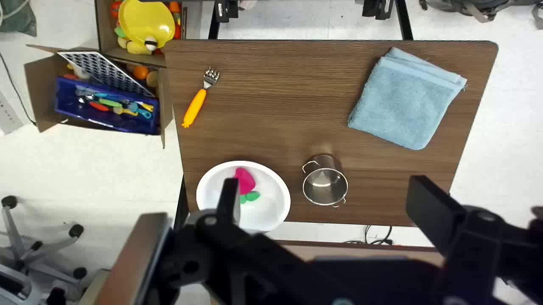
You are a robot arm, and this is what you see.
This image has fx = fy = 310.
From the viewpoint of this photo, point 33,198 is 5.8 feet away.
Between point 334,25 and point 69,184, the nearer to the camera turns out to be point 334,25.
Of point 215,109 and point 75,178, the camera is farther from point 75,178.
Along the camera's viewing axis, point 371,188 is 2.4 feet out.
Relative to the camera, point 527,44 sits at a depth of 4.0 feet.
The distance from point 334,25 to point 69,184 is 5.2 feet.
